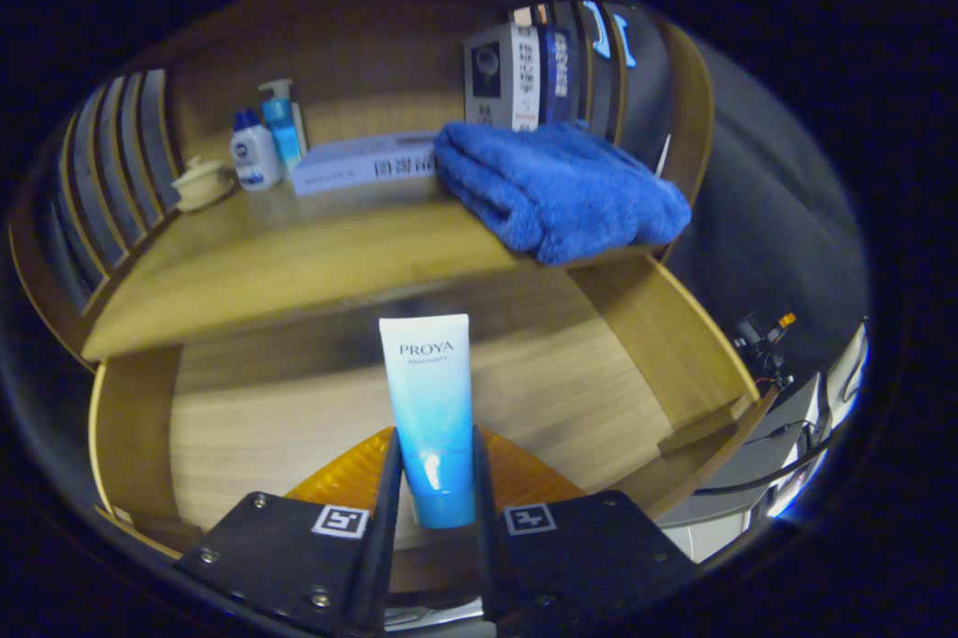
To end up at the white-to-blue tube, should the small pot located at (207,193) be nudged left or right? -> right
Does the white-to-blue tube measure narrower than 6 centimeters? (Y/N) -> Y.
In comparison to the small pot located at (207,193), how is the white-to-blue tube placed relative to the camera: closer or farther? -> closer
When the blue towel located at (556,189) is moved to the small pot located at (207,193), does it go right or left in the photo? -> left
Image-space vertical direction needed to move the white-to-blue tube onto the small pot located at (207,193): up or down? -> up
